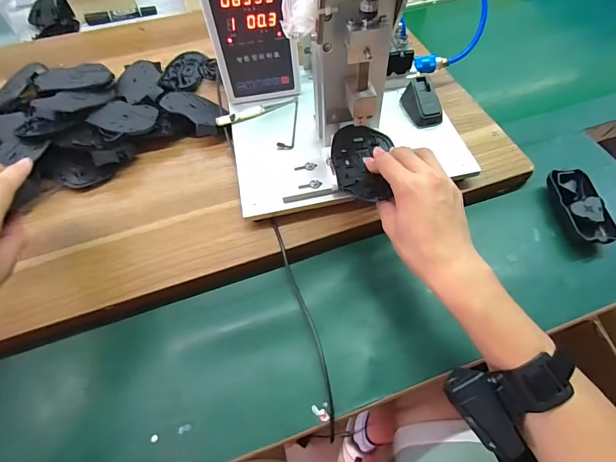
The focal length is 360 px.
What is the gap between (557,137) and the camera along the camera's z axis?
1.760 ft

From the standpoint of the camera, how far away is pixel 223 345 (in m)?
0.41

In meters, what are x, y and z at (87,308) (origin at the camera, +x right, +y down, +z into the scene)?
(-0.238, 0.083, 0.410)

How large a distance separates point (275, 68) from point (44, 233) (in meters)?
0.35

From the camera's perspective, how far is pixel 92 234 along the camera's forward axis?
1.484ft

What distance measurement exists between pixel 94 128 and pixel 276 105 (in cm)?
24.9

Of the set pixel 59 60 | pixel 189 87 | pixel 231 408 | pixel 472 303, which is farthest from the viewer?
pixel 59 60

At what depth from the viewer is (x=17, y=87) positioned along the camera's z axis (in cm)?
58.2

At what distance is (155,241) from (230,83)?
0.24 metres

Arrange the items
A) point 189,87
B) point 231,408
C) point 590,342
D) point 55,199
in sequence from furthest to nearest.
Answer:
point 590,342
point 189,87
point 55,199
point 231,408

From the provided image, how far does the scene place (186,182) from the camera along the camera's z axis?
49.1 cm

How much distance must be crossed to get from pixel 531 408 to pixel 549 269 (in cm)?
21.0

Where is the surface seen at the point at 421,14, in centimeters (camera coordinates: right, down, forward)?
(26.0, -49.5, 79.1)

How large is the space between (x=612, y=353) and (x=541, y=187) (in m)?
0.48

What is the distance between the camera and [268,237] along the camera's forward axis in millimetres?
435

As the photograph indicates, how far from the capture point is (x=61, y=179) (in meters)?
0.49

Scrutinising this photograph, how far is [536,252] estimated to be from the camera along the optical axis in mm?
442

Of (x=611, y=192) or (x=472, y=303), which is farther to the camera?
(x=611, y=192)

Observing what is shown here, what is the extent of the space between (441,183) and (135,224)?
36.7cm

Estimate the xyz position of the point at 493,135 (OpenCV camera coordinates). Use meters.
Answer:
(0.267, -0.137, 0.498)

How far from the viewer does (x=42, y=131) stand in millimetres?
512

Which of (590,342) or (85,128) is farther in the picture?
(590,342)

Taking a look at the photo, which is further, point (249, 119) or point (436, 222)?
point (249, 119)
